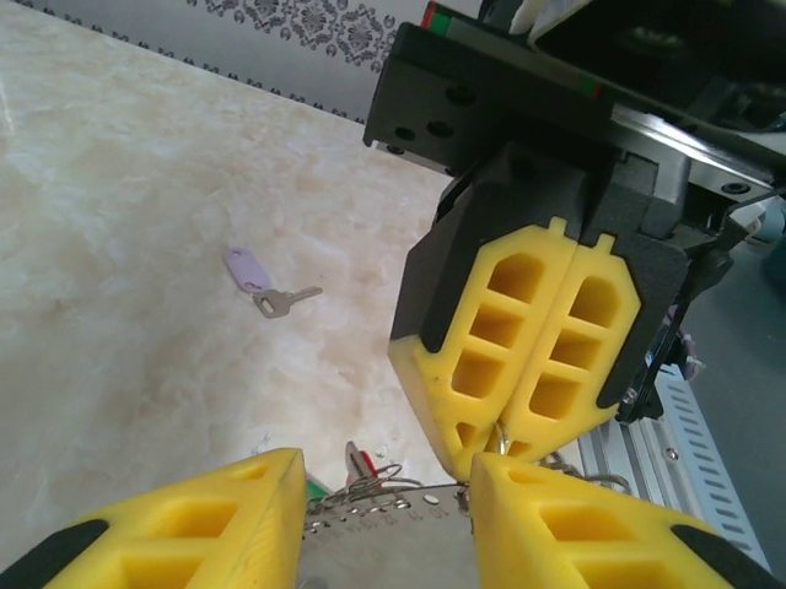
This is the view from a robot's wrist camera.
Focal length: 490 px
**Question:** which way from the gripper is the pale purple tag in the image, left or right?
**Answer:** left

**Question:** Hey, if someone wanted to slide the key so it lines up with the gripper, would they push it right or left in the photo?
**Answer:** right

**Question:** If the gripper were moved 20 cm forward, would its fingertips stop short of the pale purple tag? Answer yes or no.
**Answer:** yes

